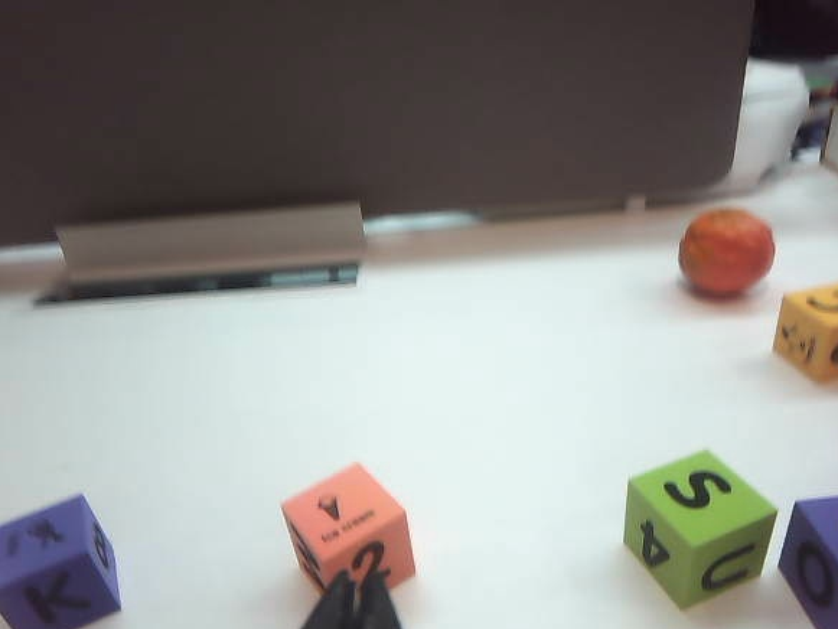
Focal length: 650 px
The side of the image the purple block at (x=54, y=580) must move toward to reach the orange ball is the right.
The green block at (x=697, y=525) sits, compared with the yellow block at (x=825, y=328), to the left in the photo.
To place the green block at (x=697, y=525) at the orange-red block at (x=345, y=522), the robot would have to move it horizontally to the left in the image.
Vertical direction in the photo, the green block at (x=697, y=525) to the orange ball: up.
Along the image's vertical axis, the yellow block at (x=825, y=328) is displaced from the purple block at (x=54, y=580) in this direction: up.
